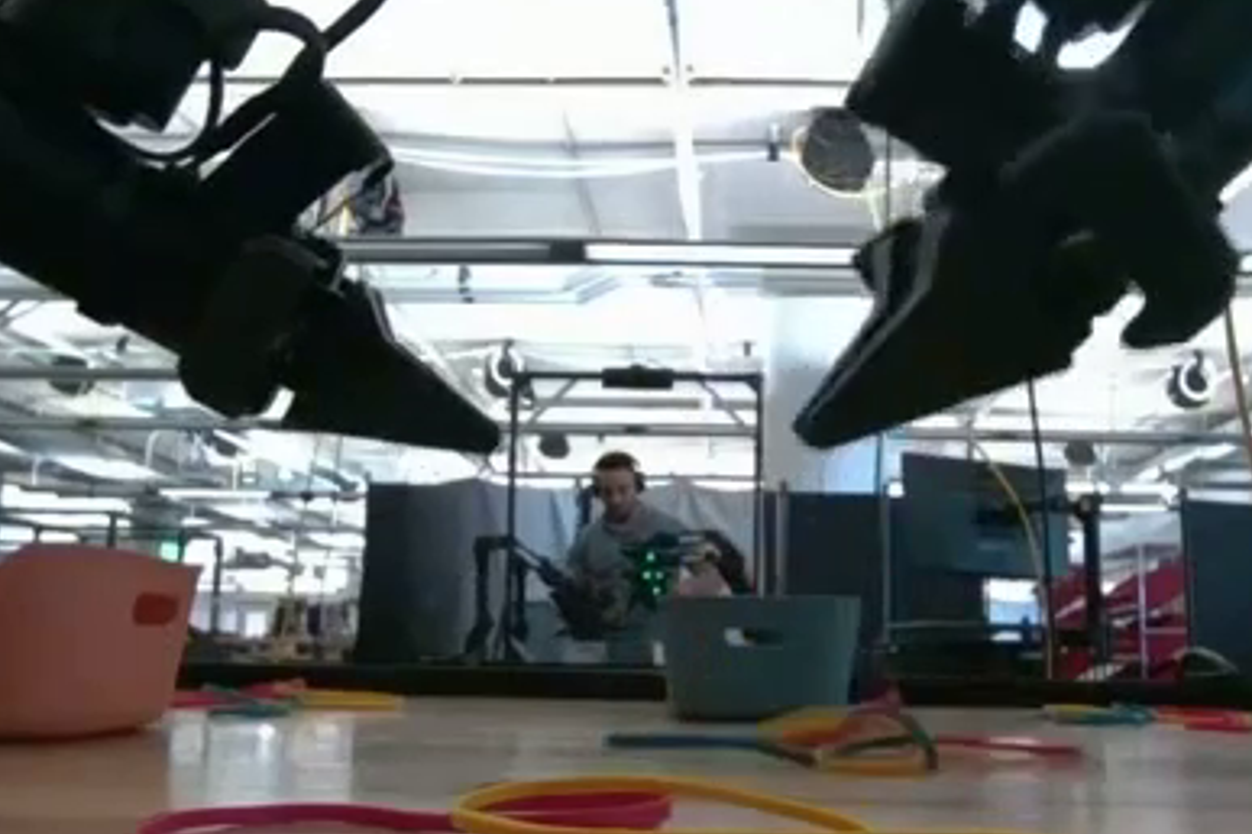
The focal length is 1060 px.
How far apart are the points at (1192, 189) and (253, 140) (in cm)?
29.7
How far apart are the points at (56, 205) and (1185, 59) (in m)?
0.36
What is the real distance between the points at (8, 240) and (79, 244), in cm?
2.4
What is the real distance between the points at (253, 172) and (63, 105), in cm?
10.9
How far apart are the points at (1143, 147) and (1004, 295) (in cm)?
6.1
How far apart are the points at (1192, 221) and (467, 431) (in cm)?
25.6
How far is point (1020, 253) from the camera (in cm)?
30.1
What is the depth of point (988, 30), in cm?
29.4
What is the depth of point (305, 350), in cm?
35.7
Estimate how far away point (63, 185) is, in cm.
34.8
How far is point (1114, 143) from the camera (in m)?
0.25
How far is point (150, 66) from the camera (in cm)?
36.2
